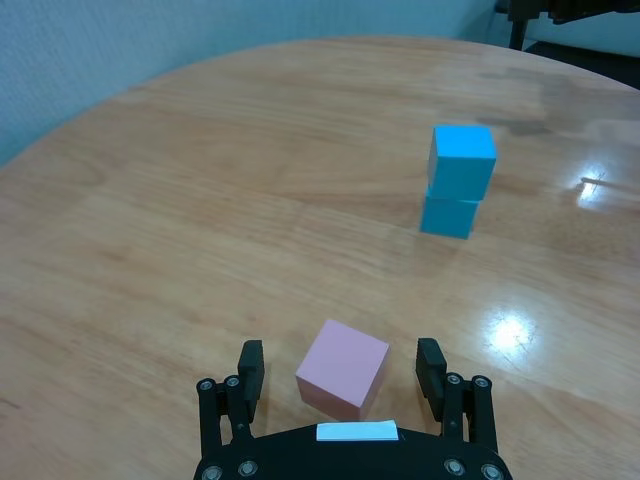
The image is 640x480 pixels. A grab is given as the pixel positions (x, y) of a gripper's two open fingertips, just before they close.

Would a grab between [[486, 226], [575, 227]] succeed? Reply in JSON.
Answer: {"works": false, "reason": "misses"}

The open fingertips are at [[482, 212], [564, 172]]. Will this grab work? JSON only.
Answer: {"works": false, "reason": "slips"}

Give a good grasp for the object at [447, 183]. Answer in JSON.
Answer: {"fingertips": [[408, 181], [501, 189]]}

